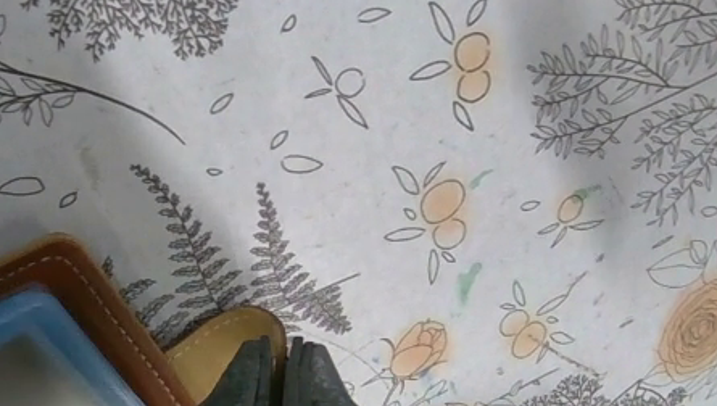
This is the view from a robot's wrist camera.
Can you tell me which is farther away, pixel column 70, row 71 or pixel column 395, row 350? Pixel column 395, row 350
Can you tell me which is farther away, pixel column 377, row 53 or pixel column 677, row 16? Pixel column 677, row 16
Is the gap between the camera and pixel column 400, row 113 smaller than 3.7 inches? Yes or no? No
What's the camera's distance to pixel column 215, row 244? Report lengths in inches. 6.1 inches
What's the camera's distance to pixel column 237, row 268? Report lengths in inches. 6.3 inches
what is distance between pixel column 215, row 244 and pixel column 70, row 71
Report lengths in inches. 1.9 inches
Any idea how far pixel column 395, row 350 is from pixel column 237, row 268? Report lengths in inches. 2.2 inches
